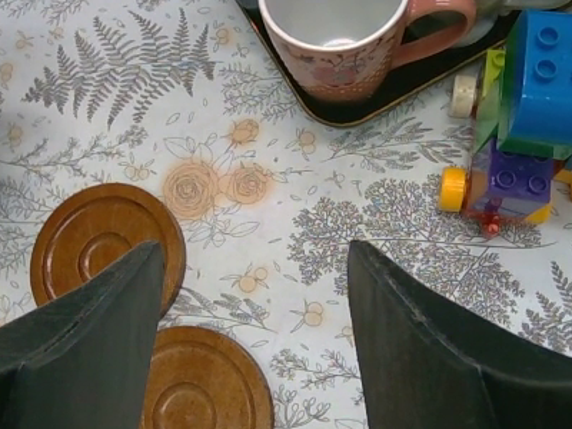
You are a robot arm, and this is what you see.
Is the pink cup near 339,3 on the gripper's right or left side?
right
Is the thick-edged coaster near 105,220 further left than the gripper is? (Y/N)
Y
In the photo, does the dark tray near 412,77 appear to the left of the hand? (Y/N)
N
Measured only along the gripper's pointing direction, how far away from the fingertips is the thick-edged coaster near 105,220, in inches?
5.8 in
